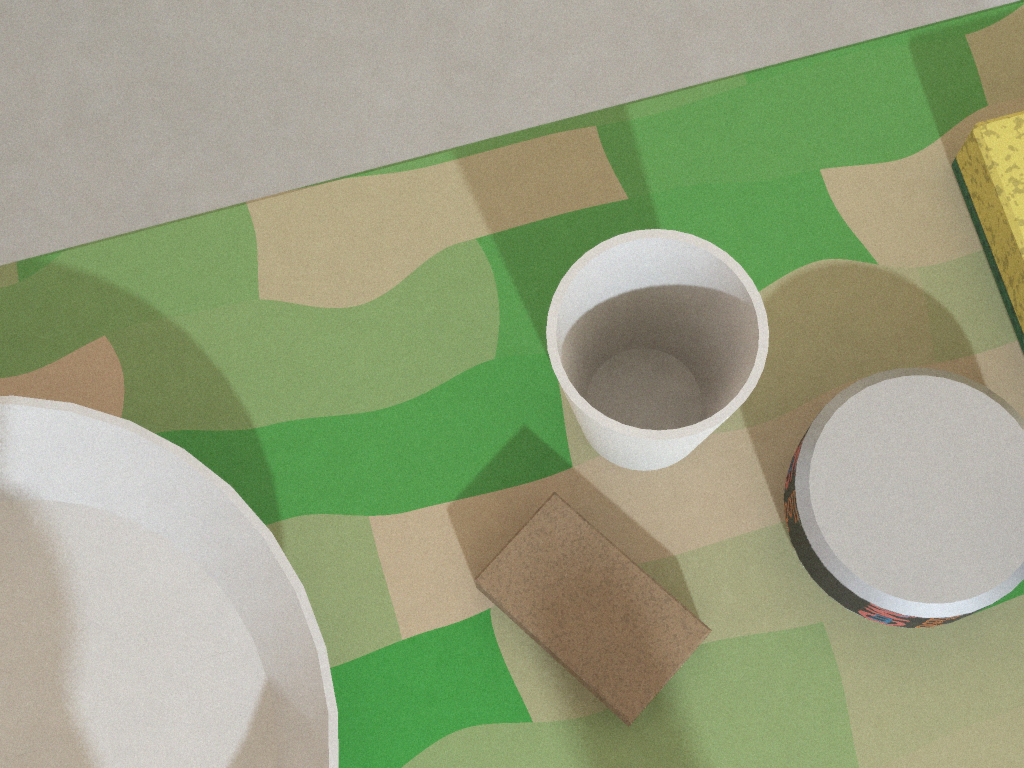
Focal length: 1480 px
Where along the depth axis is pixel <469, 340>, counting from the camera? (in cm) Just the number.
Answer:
54.3
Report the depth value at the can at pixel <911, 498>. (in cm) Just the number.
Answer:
48.6
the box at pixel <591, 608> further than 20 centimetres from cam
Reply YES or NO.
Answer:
YES
